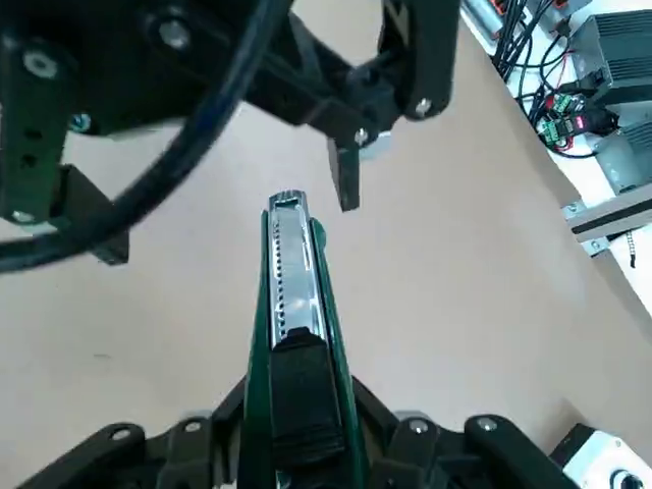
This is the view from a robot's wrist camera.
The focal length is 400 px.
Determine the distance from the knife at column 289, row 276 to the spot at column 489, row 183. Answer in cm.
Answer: Approx. 50.8 cm
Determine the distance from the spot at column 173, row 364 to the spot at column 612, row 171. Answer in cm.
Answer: Approx. 68.2 cm
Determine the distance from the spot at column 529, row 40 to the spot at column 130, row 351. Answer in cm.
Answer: Approx. 74.3 cm
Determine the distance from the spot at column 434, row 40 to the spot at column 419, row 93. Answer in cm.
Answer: Approx. 1.6 cm
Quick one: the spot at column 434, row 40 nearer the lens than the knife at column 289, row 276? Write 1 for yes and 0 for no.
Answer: 1
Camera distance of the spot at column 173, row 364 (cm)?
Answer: Approx. 51.2 cm
